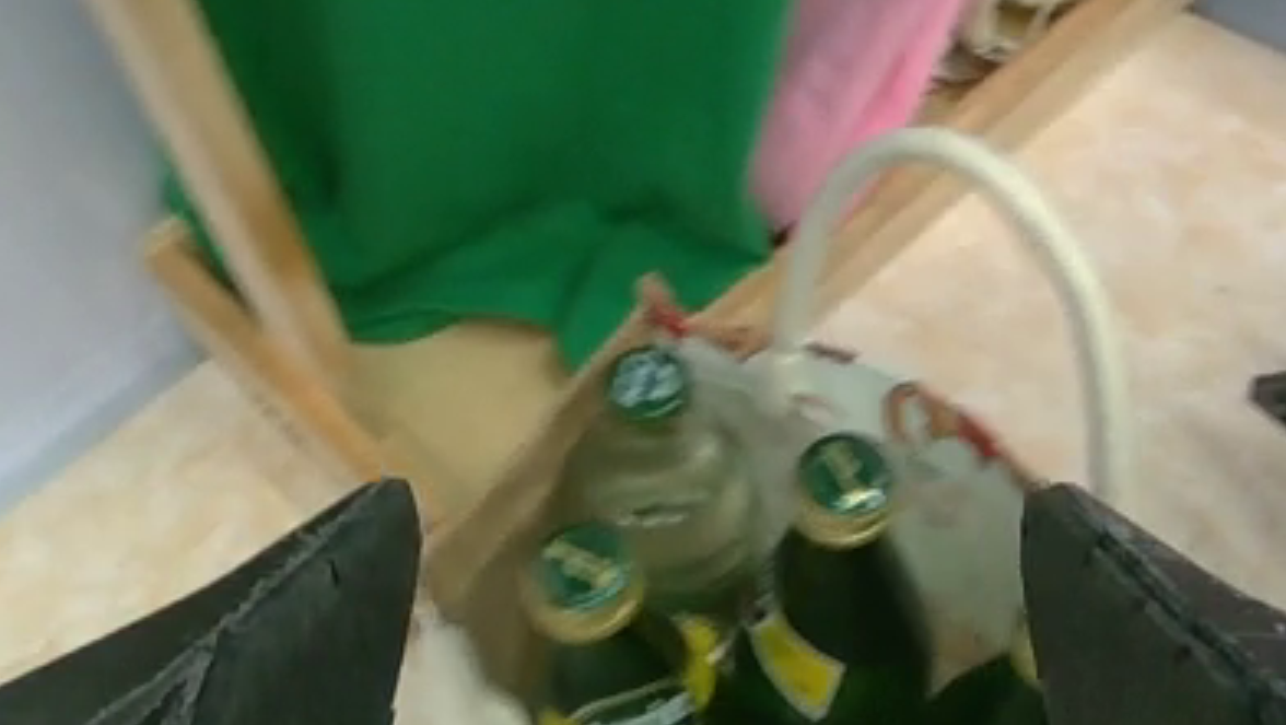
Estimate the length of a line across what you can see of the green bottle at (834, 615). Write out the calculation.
Real size ≈ 5.2 cm
Opposite edges: (759, 615), (923, 615)
Apparent size = 923 - 759 = 164 px
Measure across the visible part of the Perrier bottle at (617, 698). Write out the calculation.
Real size ≈ 5.2 cm
Opposite edges: (537, 720), (714, 672)
Apparent size = sqrt((714 - 537)^2 + (720 - 672)^2) = 183 px
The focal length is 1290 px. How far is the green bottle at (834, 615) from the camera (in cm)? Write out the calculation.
Distance from the camera = focal length * real size / apparent size = 1290 * 5.2 / 164 = 40.9 cm
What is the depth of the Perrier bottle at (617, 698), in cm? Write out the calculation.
Distance from the camera = focal length * real size / apparent size = 1290 * 5.2 / 183 = 36.7 cm
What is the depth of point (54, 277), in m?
0.565
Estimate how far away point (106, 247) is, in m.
0.577
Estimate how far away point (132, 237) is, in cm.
58.5
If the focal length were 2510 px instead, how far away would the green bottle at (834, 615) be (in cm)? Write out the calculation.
Distance from the camera = focal length * real size / apparent size = 2510 * 5.2 / 164 = 79.6 cm
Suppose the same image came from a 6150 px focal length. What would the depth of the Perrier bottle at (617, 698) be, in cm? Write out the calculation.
Distance from the camera = focal length * real size / apparent size = 6150 * 5.2 / 183 = 174.8 cm
